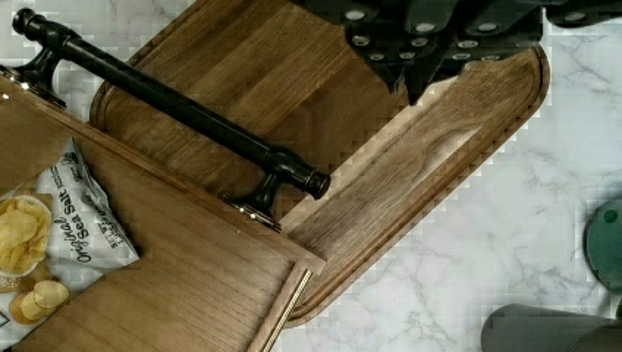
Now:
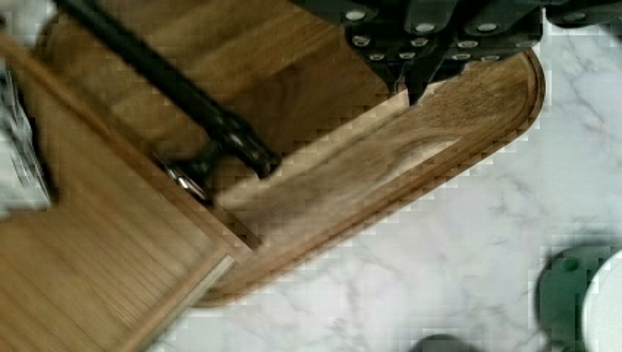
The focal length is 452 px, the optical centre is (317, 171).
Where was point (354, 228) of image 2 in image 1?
[403, 227]
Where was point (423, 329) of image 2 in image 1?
[490, 305]
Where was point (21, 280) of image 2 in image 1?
[122, 334]
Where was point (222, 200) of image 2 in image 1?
[284, 225]
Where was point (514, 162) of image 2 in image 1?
[535, 135]
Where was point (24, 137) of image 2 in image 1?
[103, 204]
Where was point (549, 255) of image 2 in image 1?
[587, 214]
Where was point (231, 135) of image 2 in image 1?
[281, 165]
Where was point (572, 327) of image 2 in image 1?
out of view
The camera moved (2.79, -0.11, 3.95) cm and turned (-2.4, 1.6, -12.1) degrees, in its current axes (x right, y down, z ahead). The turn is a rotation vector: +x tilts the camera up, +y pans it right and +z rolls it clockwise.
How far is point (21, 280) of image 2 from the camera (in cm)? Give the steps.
In image 1: (122, 334)
Lens distortion: small
Corrected for the turn = (122, 334) rotated by (2.4, -1.6, 12.1) degrees = (81, 269)
Parallax in x = 81 - 21 = 60 px
Pixels from centre = 81 - 317 = -236 px
Depth = (focal length * move right - pixels from centre * move ahead) / parallax = (452 * 2.79 - (-236) * 3.95) / 60 = (1261.08 - (-932.2)) / 60 = 2193.28 / 60 = 36.6 cm
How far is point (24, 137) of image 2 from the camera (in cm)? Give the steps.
In image 1: (103, 204)
Lens distortion: small
Corrected for the turn = (103, 204) rotated by (2.4, -1.6, 12.1) degrees = (87, 138)
Parallax in x = 87 - 24 = 63 px
Pixels from centre = 87 - 317 = -230 px
Depth = (focal length * move right - pixels from centre * move ahead) / parallax = (452 * 2.79 - (-230) * 3.95) / 63 = (1261.08 - (-908.5)) / 63 = 2169.58 / 63 = 34.4 cm
